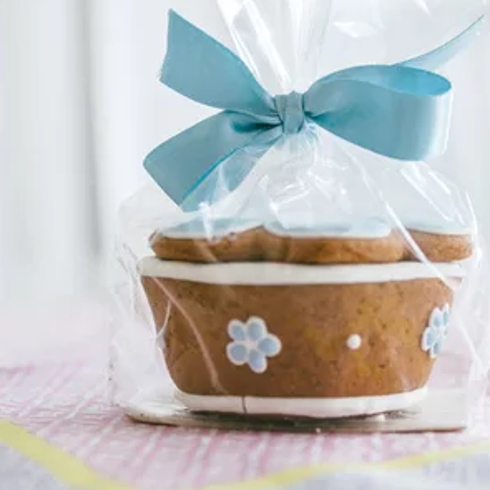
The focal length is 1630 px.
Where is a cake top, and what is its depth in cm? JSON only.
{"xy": [306, 241], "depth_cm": 48.3}
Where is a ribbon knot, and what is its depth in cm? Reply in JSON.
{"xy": [264, 118], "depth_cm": 52.7}
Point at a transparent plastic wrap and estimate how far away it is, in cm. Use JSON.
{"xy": [313, 122], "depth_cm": 52.3}
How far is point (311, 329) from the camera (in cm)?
48.6
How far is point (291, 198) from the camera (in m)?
0.518
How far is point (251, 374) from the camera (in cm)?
49.1
